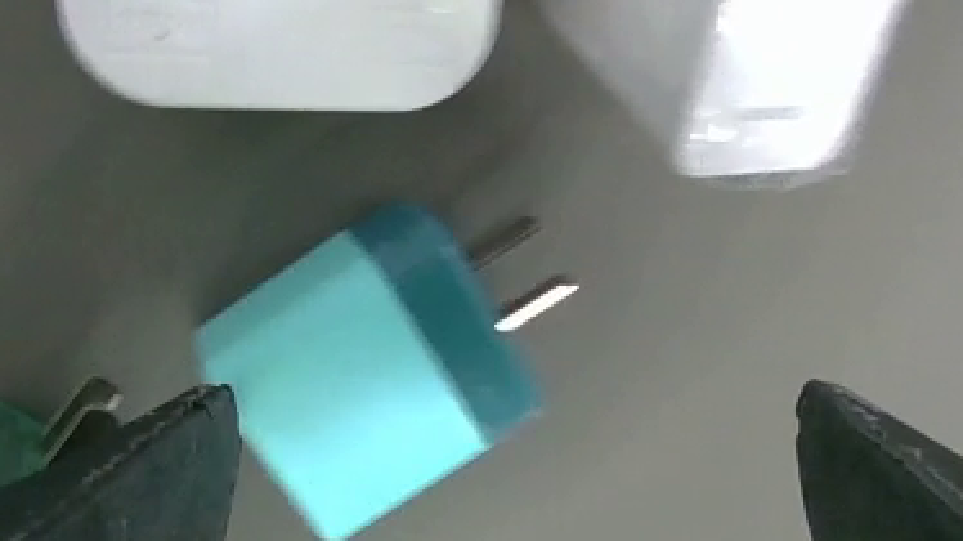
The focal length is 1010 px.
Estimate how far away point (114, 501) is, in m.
0.106
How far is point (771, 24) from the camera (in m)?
0.127
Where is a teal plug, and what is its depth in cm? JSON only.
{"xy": [369, 369], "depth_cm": 16.2}
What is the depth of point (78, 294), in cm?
16.7
